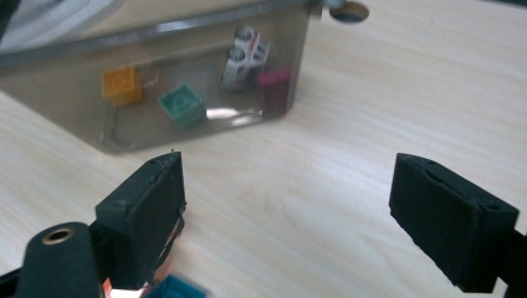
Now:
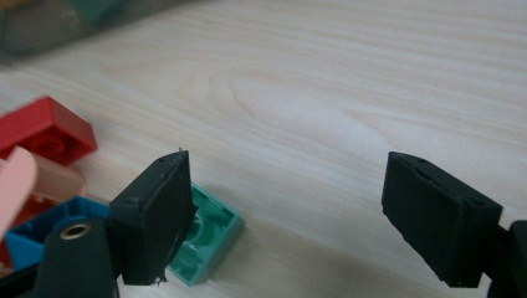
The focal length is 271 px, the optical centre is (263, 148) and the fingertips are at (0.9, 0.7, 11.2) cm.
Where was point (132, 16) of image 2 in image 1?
[212, 128]
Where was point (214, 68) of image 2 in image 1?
[269, 183]
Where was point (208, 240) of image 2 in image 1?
out of view
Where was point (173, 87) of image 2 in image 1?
[238, 193]
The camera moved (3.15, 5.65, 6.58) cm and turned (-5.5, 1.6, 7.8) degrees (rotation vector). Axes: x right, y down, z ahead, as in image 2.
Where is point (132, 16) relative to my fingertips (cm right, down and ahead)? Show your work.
In image 1: (212, 128)
Lens distortion: small
Corrected for the turn = (212, 128) rotated by (5.5, -1.6, -7.8) degrees = (199, 109)
Disparity in y = 109 − 16 = 93 px
Pixels from centre = 109 − 148 = -39 px
Depth = (focal length × move down − pixels from centre × move ahead) / disparity = (271 × 5.65 − (-39) × 6.58) / 93 = (1531.15 − (-256.62)) / 93 = 1787.77 / 93 = 19.2 cm
Right of the camera ≈ -9.4 cm
Down from the camera ≈ -9.5 cm
From the fingertips = (right, down, depth) − fingertips = (-9.4, -9.5, 19.2) − (0.9, 0.7, 11.2) = (-10.3, -10.2, 8.0) cm
Is that point where the fingertips would close? no
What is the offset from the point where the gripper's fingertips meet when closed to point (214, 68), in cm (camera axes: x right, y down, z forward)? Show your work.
In image 1: (269, 183)
Lens distortion: small
Corrected for the turn = (269, 183) rotated by (5.5, -1.6, -7.8) degrees = (264, 156)
Disparity in y = 156 − 68 = 88 px
Pixels from centre = 156 − 148 = 8 px
Depth = (focal length × move down − pixels from centre × move ahead) / disparity = (271 × 5.65 − 8 × 6.58) / 88 = (1531.15 − 52.64) / 88 = 1478.51 / 88 = 16.8 cm
Right of the camera = (x − centre x) × depth / focal length = (214 − 263) × 16.8 / 271 = -3.0 cm
Down from the camera = (y − centre y) × depth / focal length = (68 − 148) × 16.8 / 271 = -5.0 cm
From the fingertips = (right, down, depth) − fingertips = (-3.0, -5.0, 16.8) − (0.9, 0.7, 11.2) = (-3.9, -5.7, 5.6) cm
Is that point where the fingertips would close? no
